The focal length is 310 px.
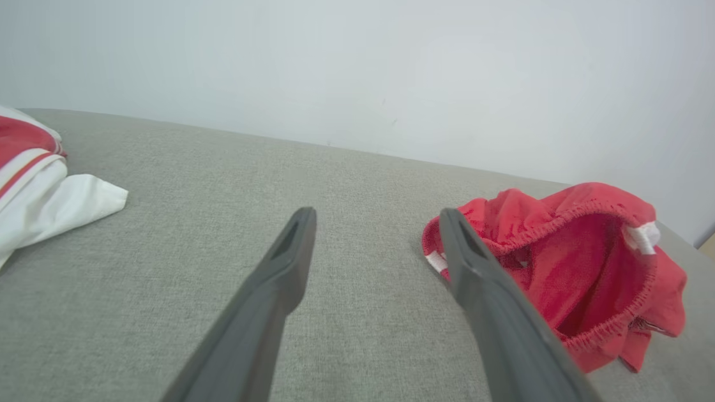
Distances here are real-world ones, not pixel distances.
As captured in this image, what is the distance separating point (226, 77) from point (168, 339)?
1.580ft

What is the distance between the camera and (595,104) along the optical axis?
671 mm

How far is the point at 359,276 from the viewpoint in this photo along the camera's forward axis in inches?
9.30

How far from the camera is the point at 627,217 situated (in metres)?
0.173

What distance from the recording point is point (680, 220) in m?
0.933

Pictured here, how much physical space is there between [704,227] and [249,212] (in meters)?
1.478

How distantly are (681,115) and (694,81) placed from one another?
85mm

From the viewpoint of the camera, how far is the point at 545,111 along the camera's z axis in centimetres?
66.2

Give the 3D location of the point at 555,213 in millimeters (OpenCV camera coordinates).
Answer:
(138, 9, 209)

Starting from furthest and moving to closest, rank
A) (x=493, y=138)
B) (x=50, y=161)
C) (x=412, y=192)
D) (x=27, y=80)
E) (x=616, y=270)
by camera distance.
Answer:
(x=493, y=138) → (x=27, y=80) → (x=412, y=192) → (x=50, y=161) → (x=616, y=270)

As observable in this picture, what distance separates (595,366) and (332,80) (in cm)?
53.8

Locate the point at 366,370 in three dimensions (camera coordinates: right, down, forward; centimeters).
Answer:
(0.6, 10.2, 18.3)

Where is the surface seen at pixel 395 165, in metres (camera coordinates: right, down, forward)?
(0.054, -0.049, 0.434)

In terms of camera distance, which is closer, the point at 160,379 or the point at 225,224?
the point at 160,379

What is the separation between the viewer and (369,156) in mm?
443

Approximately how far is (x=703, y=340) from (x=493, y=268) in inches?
14.93

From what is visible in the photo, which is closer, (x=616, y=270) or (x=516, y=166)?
(x=616, y=270)

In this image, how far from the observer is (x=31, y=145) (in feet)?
0.730

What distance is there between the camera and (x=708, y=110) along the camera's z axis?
72.4cm

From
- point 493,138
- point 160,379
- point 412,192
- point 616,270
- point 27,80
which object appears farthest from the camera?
point 493,138

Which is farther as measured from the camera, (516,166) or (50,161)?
(516,166)

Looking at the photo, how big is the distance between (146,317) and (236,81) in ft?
1.529

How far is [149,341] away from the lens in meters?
0.169
